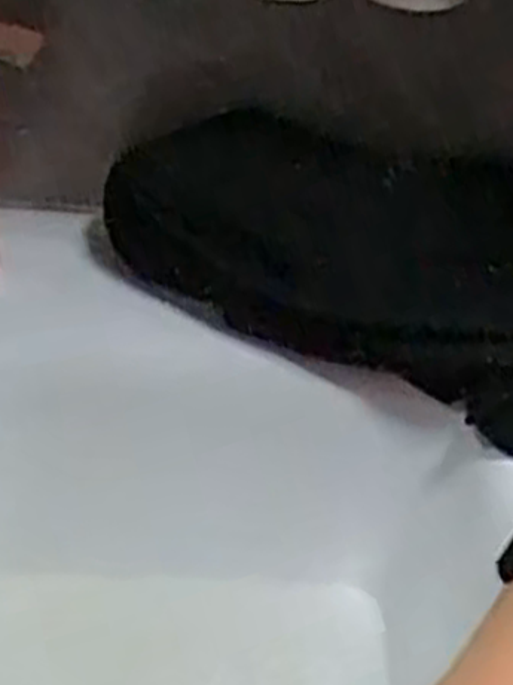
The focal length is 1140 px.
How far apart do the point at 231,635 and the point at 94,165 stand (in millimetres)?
322

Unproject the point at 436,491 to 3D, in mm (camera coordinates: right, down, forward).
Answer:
(105, 86, 676)

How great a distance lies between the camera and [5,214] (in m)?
0.808

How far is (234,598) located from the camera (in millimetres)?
682

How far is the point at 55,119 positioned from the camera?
75.4 centimetres

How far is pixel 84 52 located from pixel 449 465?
0.333m

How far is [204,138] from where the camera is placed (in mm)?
720

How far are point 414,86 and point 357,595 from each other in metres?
0.296

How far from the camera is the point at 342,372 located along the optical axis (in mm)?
683

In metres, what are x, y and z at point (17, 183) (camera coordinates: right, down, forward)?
(-0.166, -0.111, 0.801)

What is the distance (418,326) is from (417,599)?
162 mm

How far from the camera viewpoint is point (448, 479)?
26.48 inches

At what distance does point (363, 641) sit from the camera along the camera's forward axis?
2.180ft

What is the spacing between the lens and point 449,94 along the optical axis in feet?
2.145

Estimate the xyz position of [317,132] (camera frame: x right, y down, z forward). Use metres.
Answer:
(0.037, -0.129, 0.696)

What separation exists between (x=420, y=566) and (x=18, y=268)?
322mm

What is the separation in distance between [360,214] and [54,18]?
221 mm

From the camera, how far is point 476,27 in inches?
24.41
